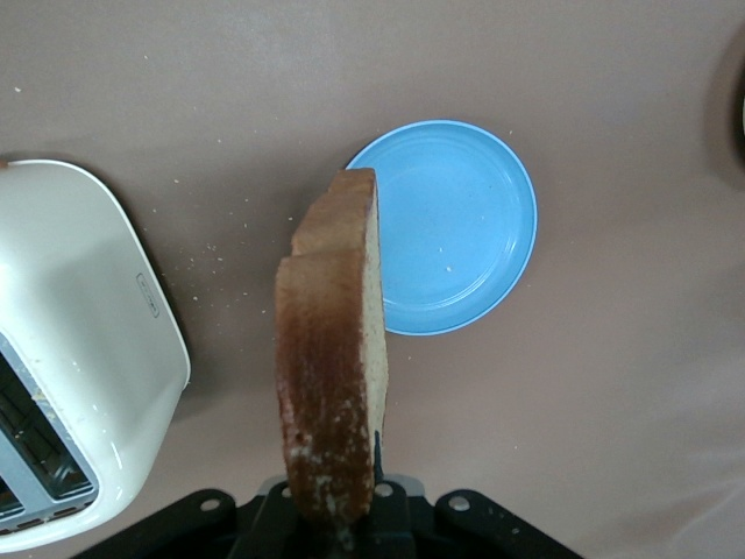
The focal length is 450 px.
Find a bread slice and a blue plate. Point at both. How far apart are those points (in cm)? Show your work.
Bread slice: pixel (332, 361), depth ≈ 9.8 cm
Blue plate: pixel (459, 212), depth ≈ 42.0 cm
Gap in the image plane ≈ 12.0 cm
Depth gap = 42.0 − 9.8 = 32.2 cm
Total distance = √(gap in the image plane² + depth gap²) = √(12.0² + 32.2²) = 34.4 cm
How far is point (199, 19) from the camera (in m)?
0.330
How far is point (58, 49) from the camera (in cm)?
32.2
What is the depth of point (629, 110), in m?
0.416
